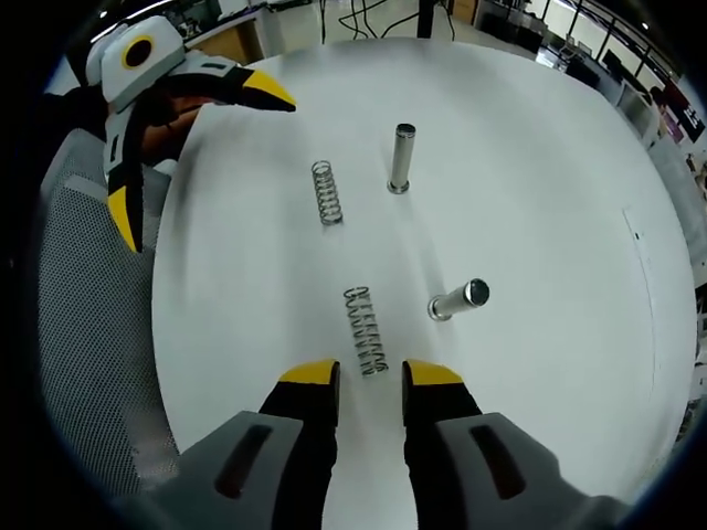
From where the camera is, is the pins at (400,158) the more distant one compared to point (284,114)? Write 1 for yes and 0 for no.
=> 0
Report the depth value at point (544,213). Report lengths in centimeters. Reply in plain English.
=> From the lens, point (544,213) is about 15.9 centimeters away.
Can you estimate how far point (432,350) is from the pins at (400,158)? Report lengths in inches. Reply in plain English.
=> Point (432,350) lies at a distance from the pins at (400,158) of about 4.7 inches.
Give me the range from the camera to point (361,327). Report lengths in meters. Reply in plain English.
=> From where the picture was taken, point (361,327) is about 0.137 meters away.
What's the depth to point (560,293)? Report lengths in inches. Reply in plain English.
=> The distance between the lens and point (560,293) is 5.3 inches.
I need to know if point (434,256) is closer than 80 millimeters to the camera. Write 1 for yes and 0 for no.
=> 0
